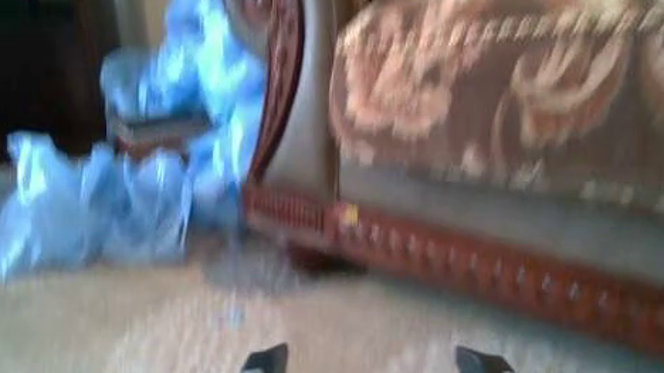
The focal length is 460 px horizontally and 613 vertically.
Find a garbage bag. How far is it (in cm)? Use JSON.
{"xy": [108, 207], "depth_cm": 122.0}
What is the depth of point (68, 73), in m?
1.871
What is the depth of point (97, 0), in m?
1.932
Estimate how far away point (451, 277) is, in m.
0.811
